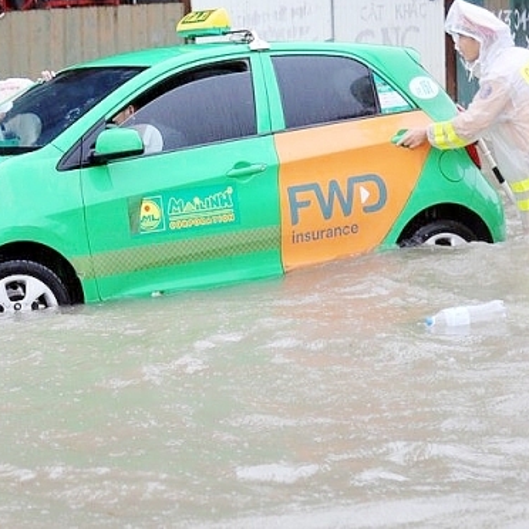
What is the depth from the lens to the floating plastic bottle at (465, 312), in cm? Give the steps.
Edge pixels: (424, 322), (505, 309)
True span across the view ≈ 38.9 cm
Apparent span = √((505 − 424)² + (322 − 309)²) = 82 px
Focal length ≈ 1550 px
Distance = focal length × true span / apparent span = 1550 × 38.9 / 82 = 735.3 cm
